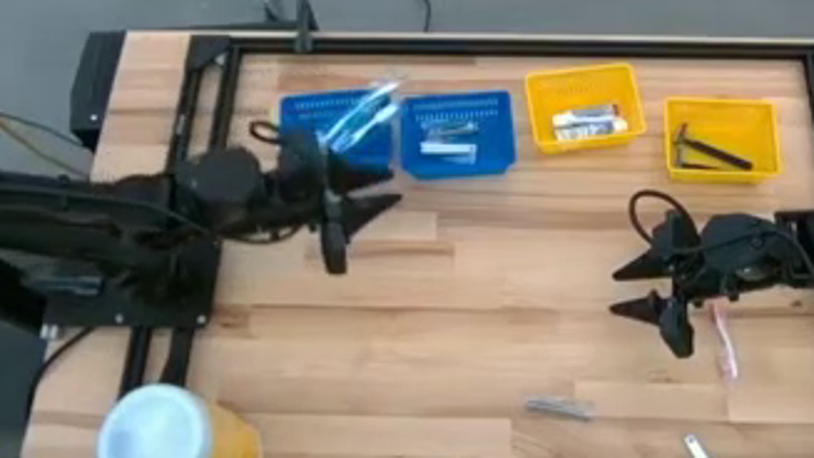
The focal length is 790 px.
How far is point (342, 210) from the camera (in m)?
0.841
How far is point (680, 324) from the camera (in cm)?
85.0
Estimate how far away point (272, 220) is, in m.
0.835
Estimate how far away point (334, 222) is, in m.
0.817
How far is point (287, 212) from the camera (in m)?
0.838
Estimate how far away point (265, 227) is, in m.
0.839
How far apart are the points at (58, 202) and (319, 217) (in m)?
0.250
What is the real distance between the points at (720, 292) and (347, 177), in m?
0.439
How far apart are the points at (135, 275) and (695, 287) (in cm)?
63.4
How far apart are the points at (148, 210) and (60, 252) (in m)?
0.146
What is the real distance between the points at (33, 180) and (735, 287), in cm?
72.7
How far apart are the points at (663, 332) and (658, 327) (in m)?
0.008
